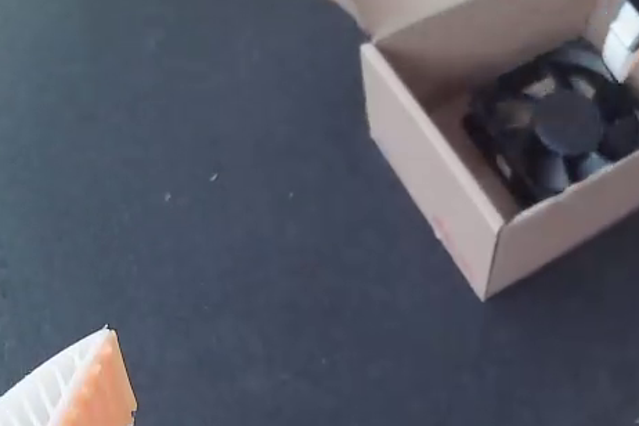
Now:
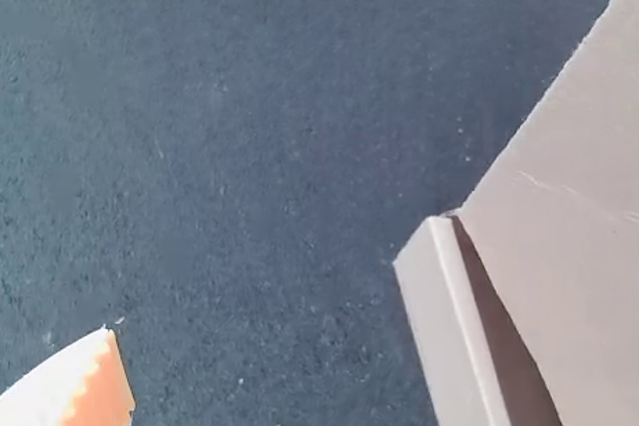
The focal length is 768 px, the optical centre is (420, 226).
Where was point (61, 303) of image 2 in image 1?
[174, 178]
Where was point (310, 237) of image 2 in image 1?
[321, 115]
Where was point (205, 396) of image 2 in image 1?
[268, 206]
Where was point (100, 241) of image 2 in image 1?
[196, 142]
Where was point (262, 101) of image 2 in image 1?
[283, 58]
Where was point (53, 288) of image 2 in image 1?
[168, 171]
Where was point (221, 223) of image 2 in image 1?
[268, 118]
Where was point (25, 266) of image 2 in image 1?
[149, 165]
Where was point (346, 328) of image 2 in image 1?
[349, 155]
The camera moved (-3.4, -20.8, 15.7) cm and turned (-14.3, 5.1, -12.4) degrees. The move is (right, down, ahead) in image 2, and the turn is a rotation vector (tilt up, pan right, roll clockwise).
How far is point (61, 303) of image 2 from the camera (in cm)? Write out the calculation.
Same point in image 1: (174, 178)
Lens distortion: too large to triangulate
Depth by eye ≈ 26.5 cm
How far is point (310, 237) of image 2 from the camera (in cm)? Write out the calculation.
Same point in image 1: (321, 115)
Lens distortion: small
Corrected for the turn = (321, 115) rotated by (14.3, -5.1, 12.4) degrees = (291, -123)
Parallax in y = -123 − 237 = -360 px
Pixels from centre = -123 − 226 = -349 px
Depth = (focal length × move down − pixels from centre × move ahead) ÷ parallax = (768 × (-20.8) − (-349) × 15.7) ÷ (-360) = (-15974.4 − (-5479.3)) ÷ (-360) = -10495.1 ÷ (-360) = 29.2 cm
